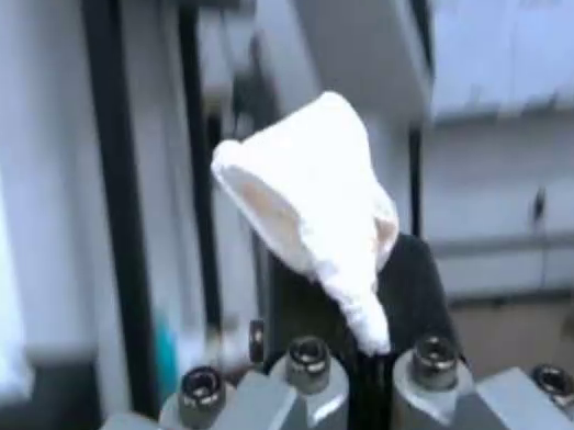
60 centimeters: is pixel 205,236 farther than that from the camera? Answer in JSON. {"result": true}
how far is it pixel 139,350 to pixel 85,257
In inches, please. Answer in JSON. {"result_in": 5.7}
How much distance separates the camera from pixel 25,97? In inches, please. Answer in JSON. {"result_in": 27.7}
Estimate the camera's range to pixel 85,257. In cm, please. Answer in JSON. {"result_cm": 86.7}
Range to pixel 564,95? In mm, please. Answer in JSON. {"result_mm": 2594}
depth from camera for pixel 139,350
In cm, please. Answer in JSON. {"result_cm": 85.4}
